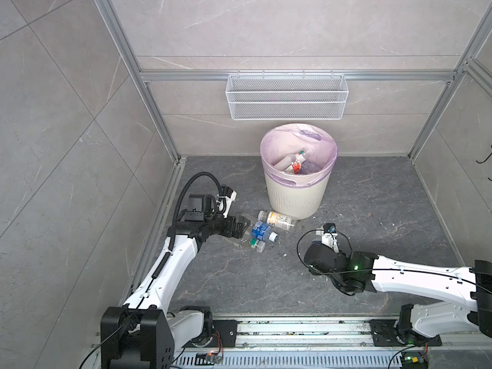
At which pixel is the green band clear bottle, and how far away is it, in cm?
(260, 246), 88.6 cm
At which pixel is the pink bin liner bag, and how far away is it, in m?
(292, 154), 0.979 m
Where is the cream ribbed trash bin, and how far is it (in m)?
(306, 203), 0.900 m
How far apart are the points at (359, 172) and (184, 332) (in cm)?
92.4
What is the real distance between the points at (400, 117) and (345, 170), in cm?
33.5
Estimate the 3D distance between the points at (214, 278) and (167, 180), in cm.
57.5
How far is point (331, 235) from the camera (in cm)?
70.7
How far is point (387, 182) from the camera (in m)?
1.13
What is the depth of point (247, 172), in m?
1.17
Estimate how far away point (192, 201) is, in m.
0.65
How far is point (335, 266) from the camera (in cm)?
58.8
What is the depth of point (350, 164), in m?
1.20
